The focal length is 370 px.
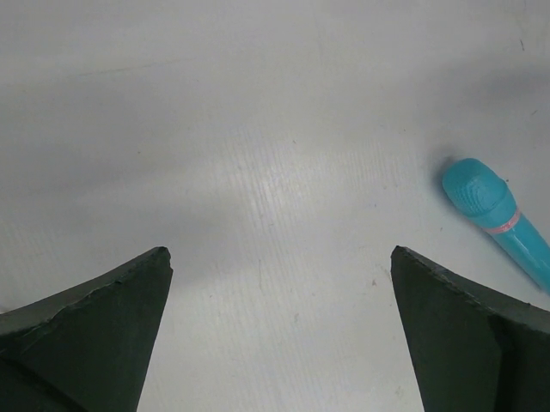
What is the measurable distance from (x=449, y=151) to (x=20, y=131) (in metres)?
0.342

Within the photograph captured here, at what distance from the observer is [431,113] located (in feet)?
1.091

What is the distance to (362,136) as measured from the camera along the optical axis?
1.031ft

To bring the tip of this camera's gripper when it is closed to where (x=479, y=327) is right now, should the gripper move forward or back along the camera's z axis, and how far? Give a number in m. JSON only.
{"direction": "back", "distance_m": 0.068}

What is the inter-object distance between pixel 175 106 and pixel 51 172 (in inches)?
3.70

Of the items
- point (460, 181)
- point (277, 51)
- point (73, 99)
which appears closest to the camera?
point (73, 99)

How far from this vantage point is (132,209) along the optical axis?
0.267 meters

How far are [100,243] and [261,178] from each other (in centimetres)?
12.5

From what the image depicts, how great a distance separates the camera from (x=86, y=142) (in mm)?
255

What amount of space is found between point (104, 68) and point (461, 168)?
288 mm

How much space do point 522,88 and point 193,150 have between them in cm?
32.7

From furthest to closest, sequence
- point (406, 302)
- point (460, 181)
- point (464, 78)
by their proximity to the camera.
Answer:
point (464, 78) > point (460, 181) > point (406, 302)

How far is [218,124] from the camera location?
27.9 centimetres

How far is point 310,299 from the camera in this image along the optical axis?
1.031 feet

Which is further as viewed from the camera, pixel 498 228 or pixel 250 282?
pixel 498 228

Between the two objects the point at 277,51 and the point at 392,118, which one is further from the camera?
the point at 392,118

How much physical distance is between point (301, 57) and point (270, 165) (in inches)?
3.48

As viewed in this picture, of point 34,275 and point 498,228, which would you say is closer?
point 34,275

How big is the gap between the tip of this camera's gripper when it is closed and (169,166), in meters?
0.154

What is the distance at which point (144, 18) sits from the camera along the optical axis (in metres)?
0.258

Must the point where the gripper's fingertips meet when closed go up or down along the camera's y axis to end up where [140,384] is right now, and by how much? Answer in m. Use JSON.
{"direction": "down", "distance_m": 0.037}

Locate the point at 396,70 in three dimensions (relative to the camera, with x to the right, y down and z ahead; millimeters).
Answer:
(105, -117, 318)

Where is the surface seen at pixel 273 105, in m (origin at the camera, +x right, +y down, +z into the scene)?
(-0.001, -0.078, 0.290)

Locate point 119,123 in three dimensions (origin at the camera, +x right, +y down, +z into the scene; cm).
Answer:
(-10.7, -5.7, 26.0)

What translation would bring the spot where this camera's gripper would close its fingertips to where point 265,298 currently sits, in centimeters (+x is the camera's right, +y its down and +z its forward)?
(-1.1, 5.5, 15.3)

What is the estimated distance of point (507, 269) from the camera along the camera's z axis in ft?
1.239

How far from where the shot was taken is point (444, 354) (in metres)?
0.100
